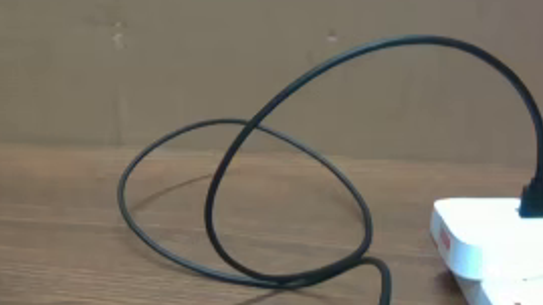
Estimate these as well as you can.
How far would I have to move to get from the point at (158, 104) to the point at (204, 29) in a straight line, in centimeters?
roughly 8.5 cm
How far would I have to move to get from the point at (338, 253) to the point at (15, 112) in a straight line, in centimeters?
roughly 36.1 cm
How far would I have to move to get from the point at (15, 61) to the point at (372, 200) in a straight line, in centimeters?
roughly 35.6 cm
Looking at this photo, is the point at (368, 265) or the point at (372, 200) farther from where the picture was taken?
the point at (372, 200)
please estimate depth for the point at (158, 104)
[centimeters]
roughly 62.3 cm
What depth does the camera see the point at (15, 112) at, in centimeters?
roughly 63.5 cm
